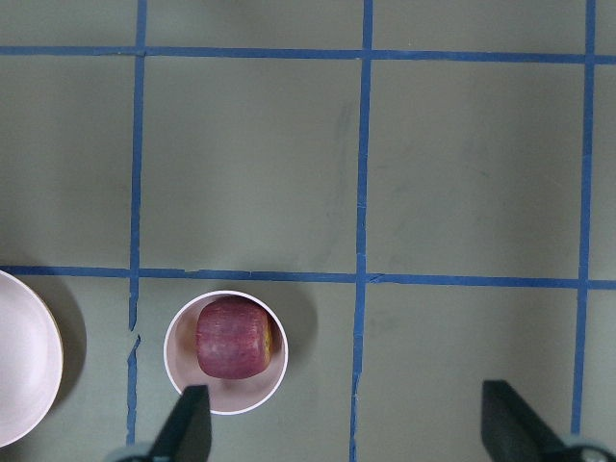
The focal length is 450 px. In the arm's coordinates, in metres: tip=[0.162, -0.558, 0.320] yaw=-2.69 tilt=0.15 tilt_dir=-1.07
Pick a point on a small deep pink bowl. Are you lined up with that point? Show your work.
Small deep pink bowl: at (232, 397)
Going straight down, the gripper lands at: (327, 298)
Error right in the image ≈ -0.099 m
Error up in the image ≈ -0.093 m
Image right, in the arm's axes = (cos(yaw), sin(yaw)) = (cos(-2.69), sin(-2.69)) = (-0.900, -0.436)
Image up, in the arm's axes = (-sin(yaw), cos(yaw)) = (0.436, -0.900)
Move = error right · image right + error up · image up = -0.099 · (-0.900, -0.436) + (-0.093) · (0.436, -0.900) = (0.049, 0.127) m
New position = tip + move = (0.162, -0.558) + (0.049, 0.127) = (0.211, -0.431) m
Length of the move = √(0.049² + 0.127²) = 0.136 m
Lined up (within 0.02 m)? 0.136 ≥ 0.02, so no
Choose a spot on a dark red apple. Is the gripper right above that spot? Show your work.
Dark red apple: at (234, 331)
Going straight down, the gripper lands at: (327, 298)
Error right in the image ≈ -0.087 m
Error up in the image ≈ -0.020 m
Image right, in the arm's axes = (cos(yaw), sin(yaw)) = (cos(-2.69), sin(-2.69)) = (-0.900, -0.436)
Image up, in the arm's axes = (-sin(yaw), cos(yaw)) = (0.436, -0.900)
Move = error right · image right + error up · image up = -0.087 · (-0.900, -0.436) + (-0.020) · (0.436, -0.900) = (0.070, 0.056) m
New position = tip + move = (0.162, -0.558) + (0.070, 0.056) = (0.232, -0.502) m
Length of the move = √(0.070² + 0.056²) = 0.090 m
Lined up (within 0.02 m)? 0.090 ≥ 0.02, so no
